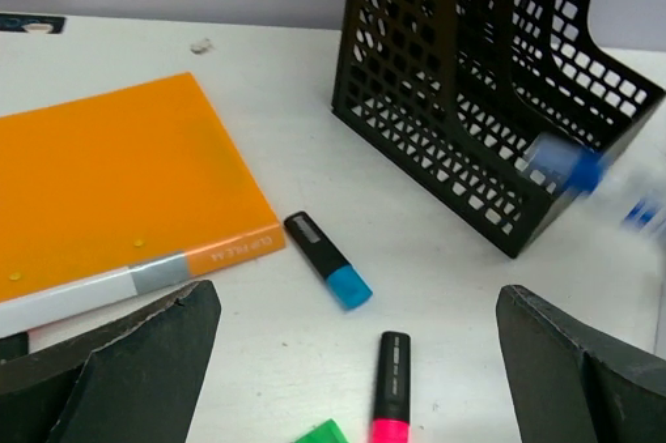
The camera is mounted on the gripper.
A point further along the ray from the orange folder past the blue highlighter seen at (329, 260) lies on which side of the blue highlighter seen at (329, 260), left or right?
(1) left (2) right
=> 2
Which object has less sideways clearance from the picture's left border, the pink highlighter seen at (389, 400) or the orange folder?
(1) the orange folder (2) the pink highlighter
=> 1
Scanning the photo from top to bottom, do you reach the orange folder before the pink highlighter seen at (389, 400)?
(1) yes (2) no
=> 1
